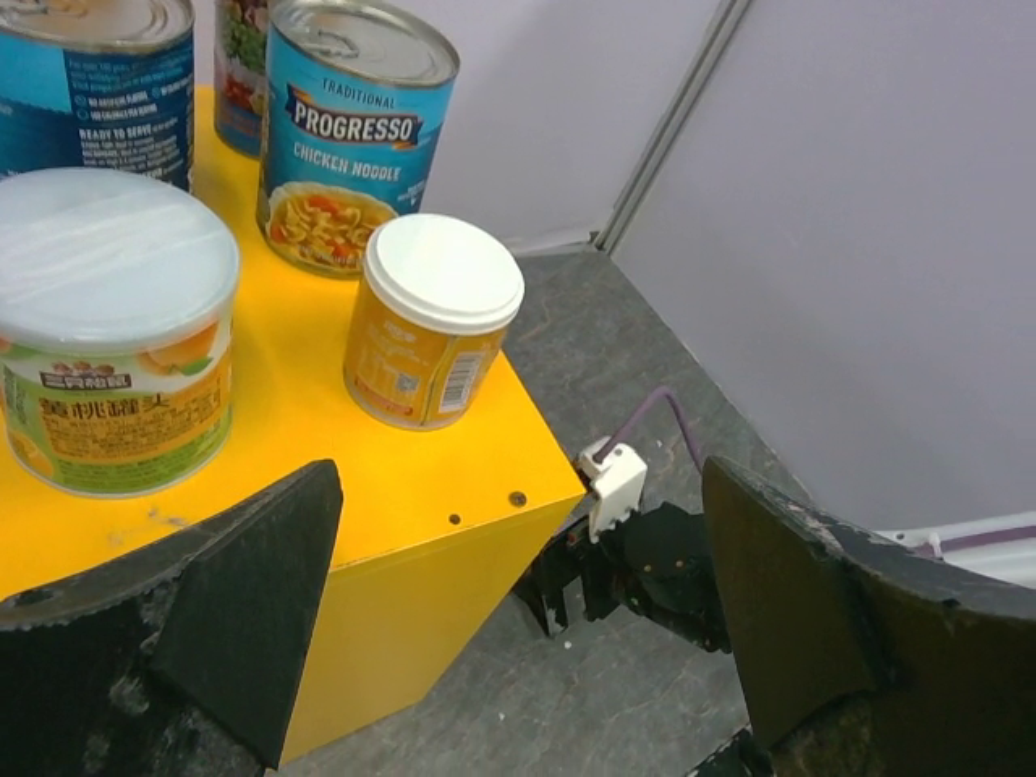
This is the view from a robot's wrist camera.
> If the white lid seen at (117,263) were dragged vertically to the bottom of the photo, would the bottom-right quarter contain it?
No.
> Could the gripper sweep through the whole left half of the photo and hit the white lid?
Yes.
